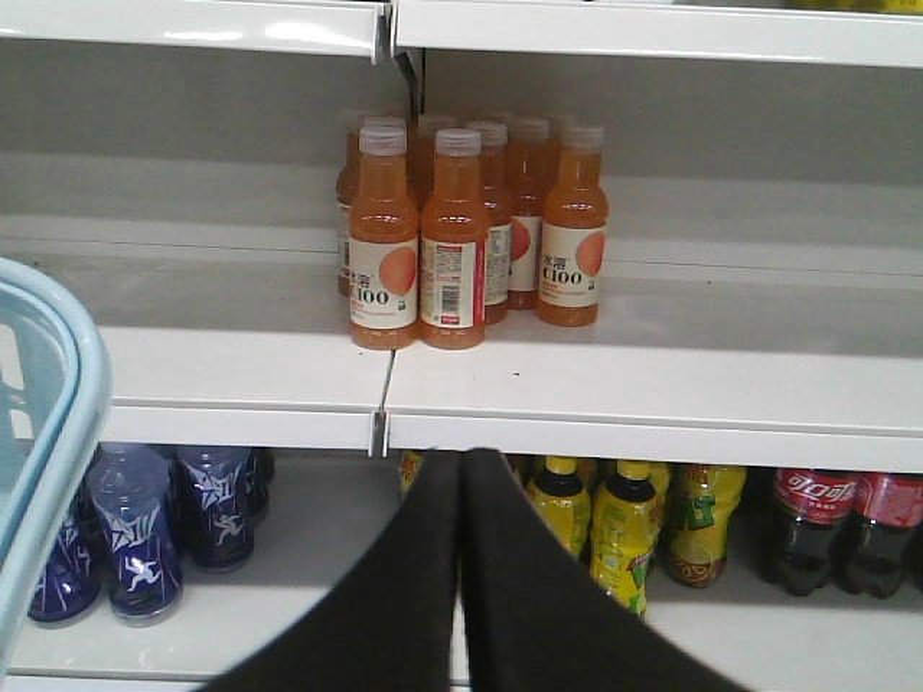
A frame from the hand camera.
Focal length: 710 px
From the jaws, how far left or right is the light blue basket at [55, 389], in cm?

left: 14.6 cm

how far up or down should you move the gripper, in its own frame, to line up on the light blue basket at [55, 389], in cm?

down: 4.7 cm

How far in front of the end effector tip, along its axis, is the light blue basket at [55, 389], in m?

about 0.139 m

